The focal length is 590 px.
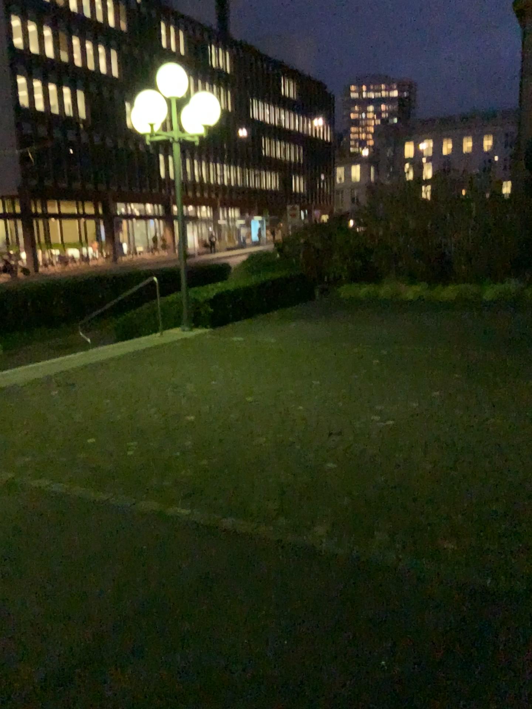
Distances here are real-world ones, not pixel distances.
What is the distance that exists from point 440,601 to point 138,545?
148 cm

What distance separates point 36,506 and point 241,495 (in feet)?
3.98

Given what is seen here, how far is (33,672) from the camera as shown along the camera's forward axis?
2.17m

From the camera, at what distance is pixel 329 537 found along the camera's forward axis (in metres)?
3.02

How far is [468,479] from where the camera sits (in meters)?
3.58

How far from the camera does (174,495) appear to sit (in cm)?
356

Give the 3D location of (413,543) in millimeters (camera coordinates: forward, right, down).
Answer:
(2926, 733, 972)

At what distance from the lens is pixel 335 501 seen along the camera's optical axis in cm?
340

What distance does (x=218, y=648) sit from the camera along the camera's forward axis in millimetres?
2264

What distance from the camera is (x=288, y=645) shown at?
226 centimetres

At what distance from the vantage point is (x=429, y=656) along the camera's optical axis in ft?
7.07

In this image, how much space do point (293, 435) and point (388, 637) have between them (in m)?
2.27

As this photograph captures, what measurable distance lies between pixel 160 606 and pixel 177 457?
1658 mm

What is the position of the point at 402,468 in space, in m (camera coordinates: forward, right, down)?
(3.80, 0.88, 0.78)

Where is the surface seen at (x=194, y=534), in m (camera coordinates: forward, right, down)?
(3.10, -0.37, 0.98)

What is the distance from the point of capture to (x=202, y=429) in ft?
15.3

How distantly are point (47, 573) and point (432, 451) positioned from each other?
2521mm
